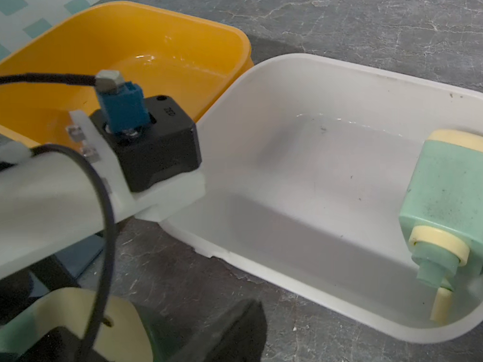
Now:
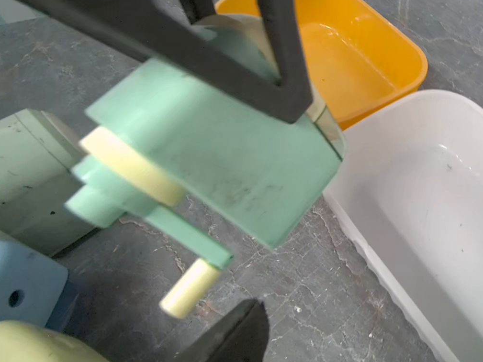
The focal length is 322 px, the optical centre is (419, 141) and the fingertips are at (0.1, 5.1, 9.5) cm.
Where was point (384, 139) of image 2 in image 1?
[240, 136]
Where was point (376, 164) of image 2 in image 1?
[244, 166]
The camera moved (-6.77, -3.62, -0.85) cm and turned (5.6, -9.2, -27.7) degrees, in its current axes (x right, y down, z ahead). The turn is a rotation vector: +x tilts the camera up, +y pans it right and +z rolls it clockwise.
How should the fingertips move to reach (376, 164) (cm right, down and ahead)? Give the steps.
Match in image 1: (244, 166)
Lens distortion: small
Without the rotation = (244, 166) rotated by (-5.6, 9.2, 27.7) degrees = (305, 127)
Disparity in x = 305 - 376 = -71 px
Pixels from centre = 305 - 419 = -114 px
Depth = (focal length · move right - pixels from centre · move ahead) / disparity = (322 · (-6.77) - (-114) · (-0.85)) / (-71) = (-2179.94 - 96.9) / (-71) = -2276.84 / (-71) = 32.1 cm
Right of the camera = (x - centre x) · depth / focal length = (376 - 419) · 32.1 / 322 = -4.3 cm
Down from the camera = (y - centre y) · depth / focal length = (164 - 141) · 32.1 / 322 = 2.3 cm
From the fingertips = (right, down, depth) - fingertips = (-4.3, 2.3, 32.1) - (0.1, 5.1, 9.5) = (-4.4, -2.8, 22.6) cm
Would closing now pinch that exact spot? no
